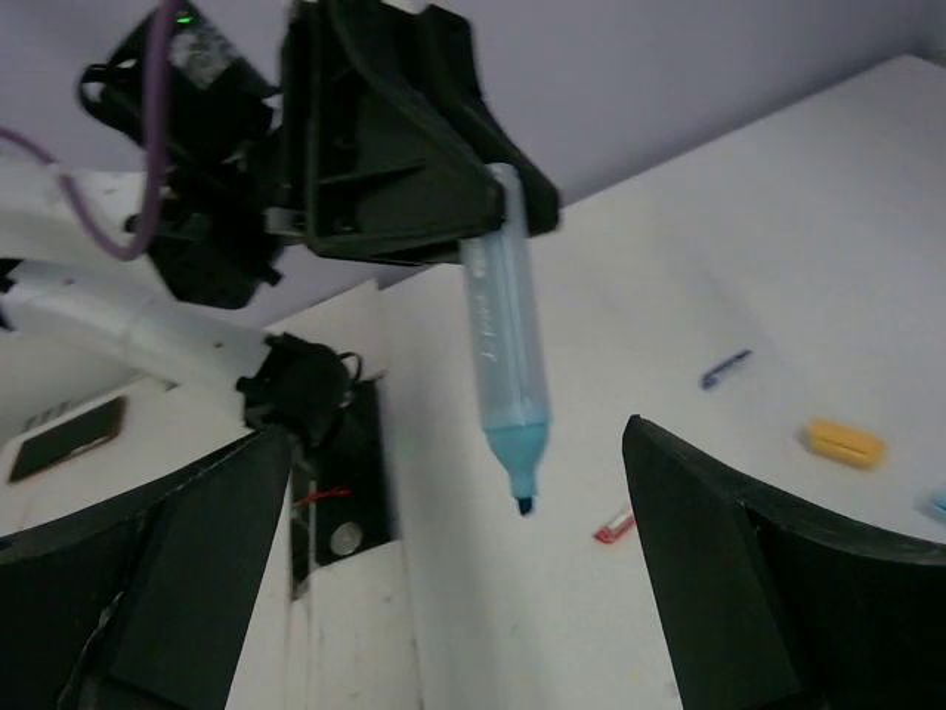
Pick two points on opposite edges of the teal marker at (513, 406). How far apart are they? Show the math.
True size ≈ 8.5 cm
Endpoints: (492, 233), (527, 513)
Size in pixels = √((527 − 492)² + (513 − 233)²) = 282 px
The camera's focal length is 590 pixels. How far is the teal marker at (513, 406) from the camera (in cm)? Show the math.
Depth = focal length × true size ÷ size in pixels = 590 × 8.5 ÷ 282 = 17.8 cm
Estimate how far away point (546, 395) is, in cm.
16.8
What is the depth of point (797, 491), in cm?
39.7
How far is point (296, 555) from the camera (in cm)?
51.9
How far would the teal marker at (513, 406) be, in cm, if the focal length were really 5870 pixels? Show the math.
Depth = focal length × true size ÷ size in pixels = 5870 × 8.5 ÷ 282 = 176.9 cm
